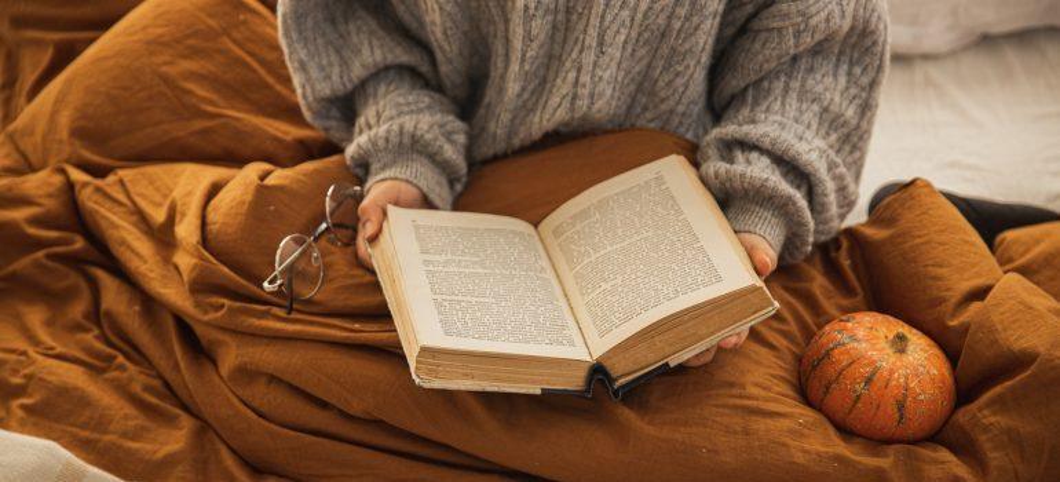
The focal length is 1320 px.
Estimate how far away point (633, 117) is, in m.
1.099
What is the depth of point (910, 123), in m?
1.421
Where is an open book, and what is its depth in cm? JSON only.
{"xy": [569, 285], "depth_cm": 94.9}
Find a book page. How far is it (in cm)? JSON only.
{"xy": [640, 249], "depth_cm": 93.5}
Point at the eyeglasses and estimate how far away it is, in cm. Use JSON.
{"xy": [306, 251], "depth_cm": 102.4}
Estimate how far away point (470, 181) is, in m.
1.104
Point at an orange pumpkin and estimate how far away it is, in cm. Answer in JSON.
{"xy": [878, 378], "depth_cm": 92.6}
